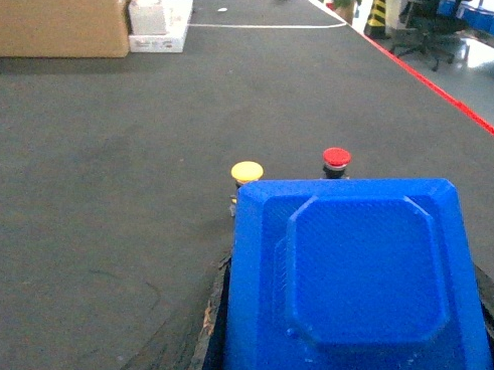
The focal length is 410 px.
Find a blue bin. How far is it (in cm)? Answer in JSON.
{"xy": [354, 295], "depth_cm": 6.6}
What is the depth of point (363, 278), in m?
0.07
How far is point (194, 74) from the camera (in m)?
1.01
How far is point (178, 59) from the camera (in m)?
1.09
